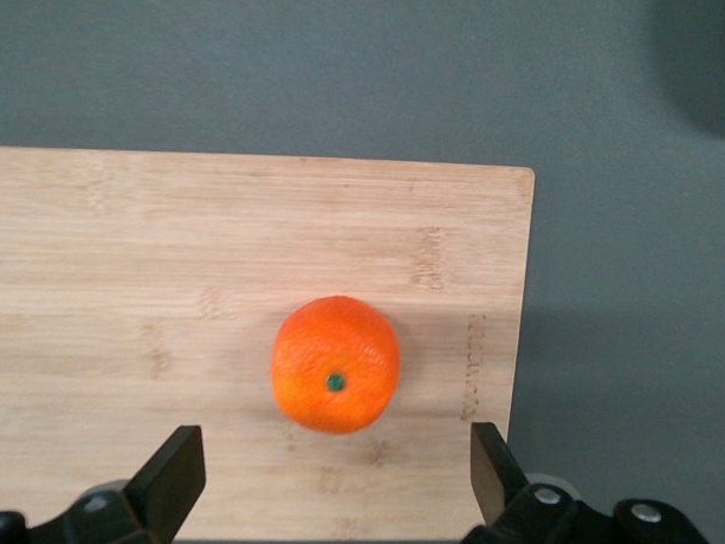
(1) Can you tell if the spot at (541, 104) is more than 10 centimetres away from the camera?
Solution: yep
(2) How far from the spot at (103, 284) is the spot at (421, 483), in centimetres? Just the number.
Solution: 22.6
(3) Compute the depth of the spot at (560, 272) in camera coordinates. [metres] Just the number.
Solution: 0.279
